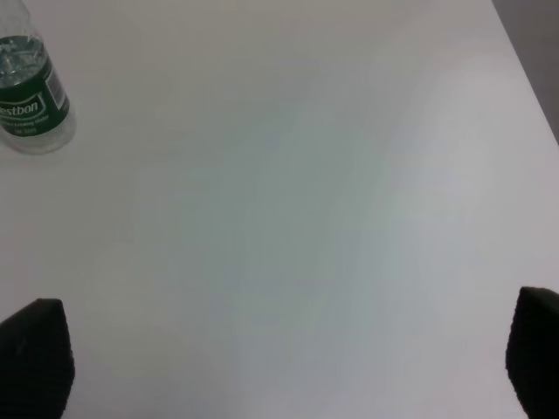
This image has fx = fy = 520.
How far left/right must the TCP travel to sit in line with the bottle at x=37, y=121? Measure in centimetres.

16.7 cm to the left

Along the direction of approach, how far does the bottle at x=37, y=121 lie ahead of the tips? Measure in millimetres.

approximately 260 mm

